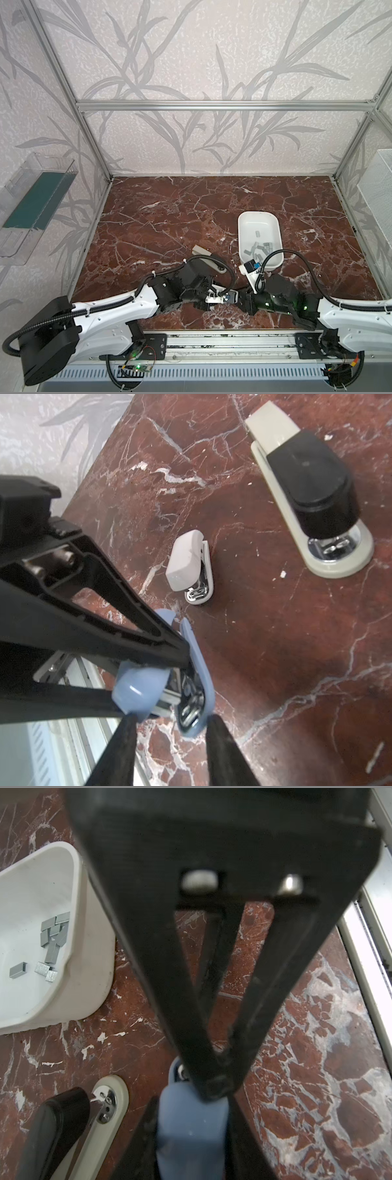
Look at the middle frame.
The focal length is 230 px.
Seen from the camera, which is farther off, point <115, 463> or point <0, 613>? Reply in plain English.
Farther: point <115, 463>

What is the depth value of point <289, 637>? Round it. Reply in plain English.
I'd estimate 6 inches.

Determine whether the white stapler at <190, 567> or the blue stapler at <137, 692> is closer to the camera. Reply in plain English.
Should be the blue stapler.

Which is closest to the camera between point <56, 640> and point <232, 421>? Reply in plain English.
Point <56, 640> sits closer.

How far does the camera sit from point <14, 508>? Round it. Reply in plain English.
Close to 3 inches.

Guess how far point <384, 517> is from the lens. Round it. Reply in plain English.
6 inches or so.

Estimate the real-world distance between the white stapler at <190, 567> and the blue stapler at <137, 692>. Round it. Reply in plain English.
Around 4 inches.

